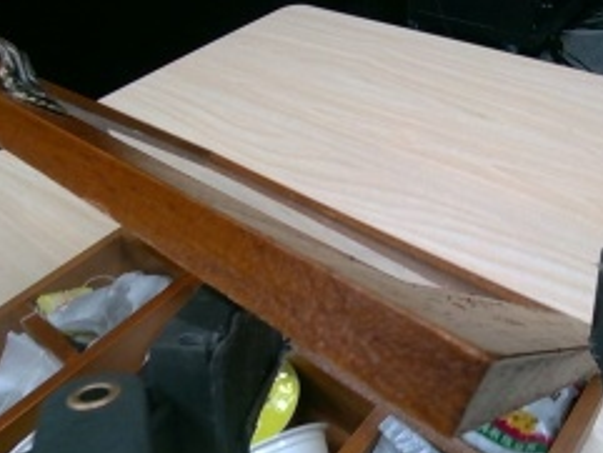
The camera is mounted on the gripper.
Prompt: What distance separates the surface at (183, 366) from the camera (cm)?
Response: Around 7.0 centimeters.

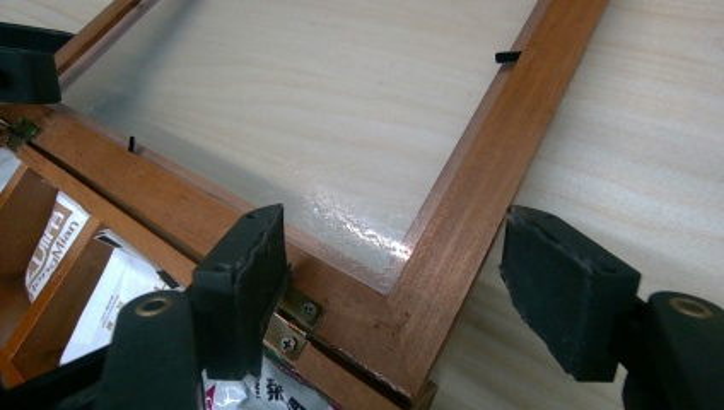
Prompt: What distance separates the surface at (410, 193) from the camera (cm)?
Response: Around 15.4 centimeters.

